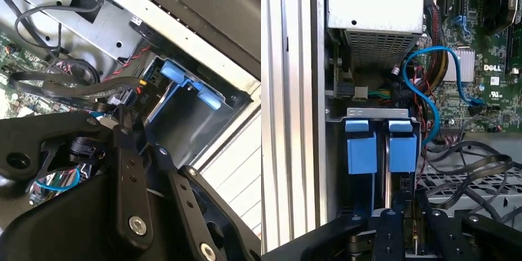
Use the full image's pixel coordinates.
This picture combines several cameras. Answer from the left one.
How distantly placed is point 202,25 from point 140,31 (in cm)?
4.6

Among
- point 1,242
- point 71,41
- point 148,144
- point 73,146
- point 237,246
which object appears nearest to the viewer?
point 1,242

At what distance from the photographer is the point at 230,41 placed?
4.86 inches

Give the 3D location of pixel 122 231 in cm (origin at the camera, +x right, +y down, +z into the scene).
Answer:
(-0.2, 2.9, 6.1)

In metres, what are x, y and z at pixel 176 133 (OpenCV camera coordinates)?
(0.048, 0.003, 0.229)

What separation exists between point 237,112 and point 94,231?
0.414 ft

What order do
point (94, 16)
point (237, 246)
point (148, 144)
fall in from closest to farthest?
point (237, 246) < point (148, 144) < point (94, 16)

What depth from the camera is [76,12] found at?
0.185m

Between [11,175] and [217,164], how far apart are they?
338 millimetres

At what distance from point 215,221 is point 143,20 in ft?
0.365

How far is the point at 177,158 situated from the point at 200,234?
127mm

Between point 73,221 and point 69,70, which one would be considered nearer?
point 73,221

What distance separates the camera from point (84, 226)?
0.214 feet

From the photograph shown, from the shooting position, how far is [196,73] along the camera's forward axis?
14.9cm

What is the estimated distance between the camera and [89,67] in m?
0.279

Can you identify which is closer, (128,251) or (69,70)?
(128,251)

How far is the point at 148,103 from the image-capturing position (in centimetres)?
16.0

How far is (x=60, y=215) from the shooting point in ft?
0.211

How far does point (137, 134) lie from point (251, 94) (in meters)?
0.076

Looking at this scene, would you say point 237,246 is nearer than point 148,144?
Yes

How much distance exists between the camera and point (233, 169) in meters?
0.351

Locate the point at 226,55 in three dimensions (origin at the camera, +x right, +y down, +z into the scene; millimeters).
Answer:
(56, -44, 128)

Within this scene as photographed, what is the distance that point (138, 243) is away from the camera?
0.061 meters
